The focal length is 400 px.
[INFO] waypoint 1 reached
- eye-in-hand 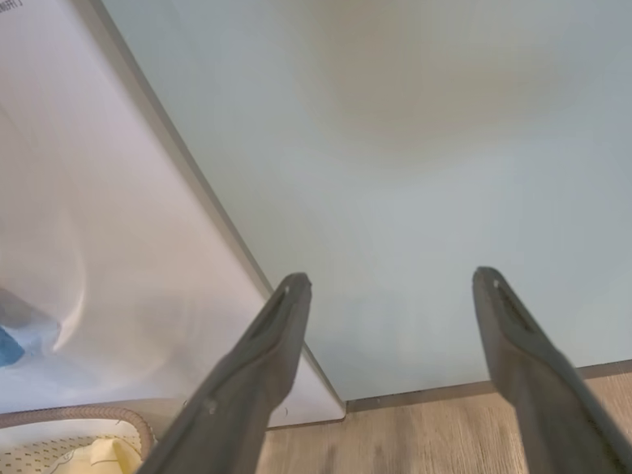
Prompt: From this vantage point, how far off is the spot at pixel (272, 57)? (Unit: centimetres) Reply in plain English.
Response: The distance from the camera to the spot at pixel (272, 57) is 18.1 cm.

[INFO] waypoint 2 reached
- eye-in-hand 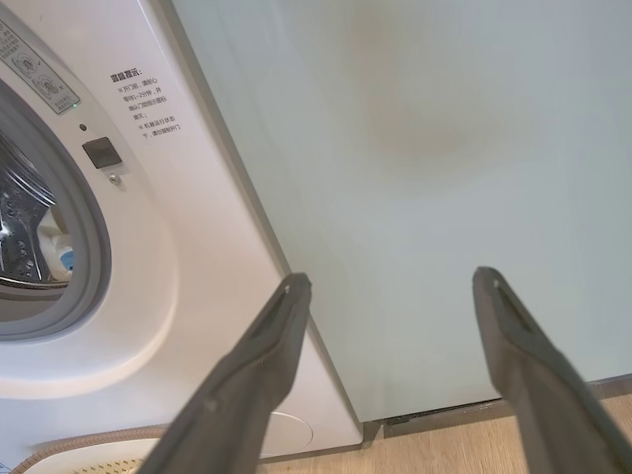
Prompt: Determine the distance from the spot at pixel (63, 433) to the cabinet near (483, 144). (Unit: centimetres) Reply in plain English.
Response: The segment joining the spot at pixel (63, 433) and the cabinet near (483, 144) has a length of 62.3 cm.

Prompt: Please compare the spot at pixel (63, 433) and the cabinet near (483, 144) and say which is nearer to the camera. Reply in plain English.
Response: The spot at pixel (63, 433) and the cabinet near (483, 144) differ in depth, and the closer of them is the cabinet near (483, 144).

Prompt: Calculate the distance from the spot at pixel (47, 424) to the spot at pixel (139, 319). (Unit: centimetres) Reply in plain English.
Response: The spot at pixel (47, 424) and the spot at pixel (139, 319) are 24.2 cm apart.

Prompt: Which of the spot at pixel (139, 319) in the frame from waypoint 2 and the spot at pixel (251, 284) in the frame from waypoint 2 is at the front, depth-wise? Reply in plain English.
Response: Between the spot at pixel (139, 319) in the frame from waypoint 2 and the spot at pixel (251, 284) in the frame from waypoint 2, the one more in the foreground is the spot at pixel (251, 284) in the frame from waypoint 2.

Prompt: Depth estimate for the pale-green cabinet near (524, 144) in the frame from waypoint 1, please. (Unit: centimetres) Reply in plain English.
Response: From the lens, the pale-green cabinet near (524, 144) in the frame from waypoint 1 is about 19.8 cm away.

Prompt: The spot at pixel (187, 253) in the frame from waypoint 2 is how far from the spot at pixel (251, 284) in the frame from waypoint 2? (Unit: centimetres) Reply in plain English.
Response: The segment joining the spot at pixel (251, 284) in the frame from waypoint 2 and the spot at pixel (187, 253) in the frame from waypoint 2 has a length of 6.2 cm.

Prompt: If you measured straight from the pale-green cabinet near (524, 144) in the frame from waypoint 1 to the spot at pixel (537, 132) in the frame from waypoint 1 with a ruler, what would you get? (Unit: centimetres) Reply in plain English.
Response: As the crow flies, the pale-green cabinet near (524, 144) in the frame from waypoint 1 to the spot at pixel (537, 132) in the frame from waypoint 1 is 0.9 cm.

